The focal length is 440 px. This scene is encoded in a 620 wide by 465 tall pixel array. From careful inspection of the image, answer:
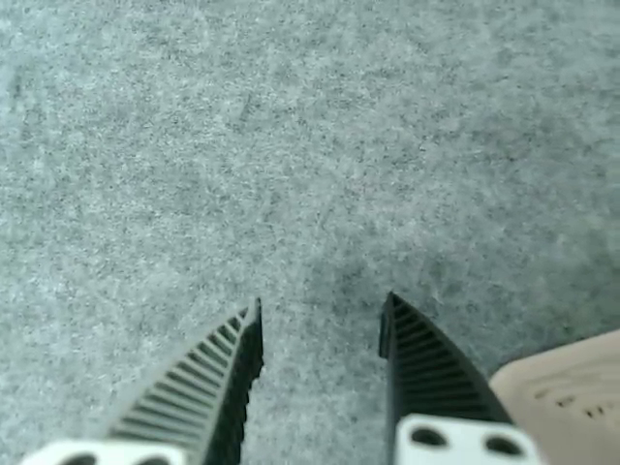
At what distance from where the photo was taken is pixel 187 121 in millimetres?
170

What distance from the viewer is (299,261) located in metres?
0.17

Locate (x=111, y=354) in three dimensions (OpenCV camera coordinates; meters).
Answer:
(-0.072, 0.047, 0.167)

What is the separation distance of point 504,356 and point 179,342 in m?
0.12

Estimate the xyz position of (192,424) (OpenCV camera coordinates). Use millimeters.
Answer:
(-21, 38, 85)

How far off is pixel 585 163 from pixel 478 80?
0.165 feet

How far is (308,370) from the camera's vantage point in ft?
0.54

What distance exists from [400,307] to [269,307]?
2.17 inches

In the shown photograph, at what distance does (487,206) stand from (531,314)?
0.139ft

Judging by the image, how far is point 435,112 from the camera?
168 millimetres

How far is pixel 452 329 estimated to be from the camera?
0.16m

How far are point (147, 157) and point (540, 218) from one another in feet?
0.49

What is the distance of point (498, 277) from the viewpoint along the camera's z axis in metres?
0.16

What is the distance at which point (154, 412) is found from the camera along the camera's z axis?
0.288 ft

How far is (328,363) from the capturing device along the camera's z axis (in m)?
0.17

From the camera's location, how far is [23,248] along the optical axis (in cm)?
17.0

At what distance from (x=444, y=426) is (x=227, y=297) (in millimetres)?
101

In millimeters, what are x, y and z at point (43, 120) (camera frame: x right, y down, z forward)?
(-101, -42, 173)
